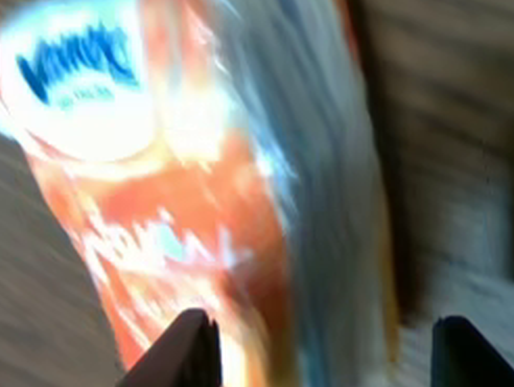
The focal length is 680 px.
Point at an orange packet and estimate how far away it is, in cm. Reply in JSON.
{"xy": [170, 78], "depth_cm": 8.3}
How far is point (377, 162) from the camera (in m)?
0.104
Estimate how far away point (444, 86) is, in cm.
9.8
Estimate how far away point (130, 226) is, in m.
0.097
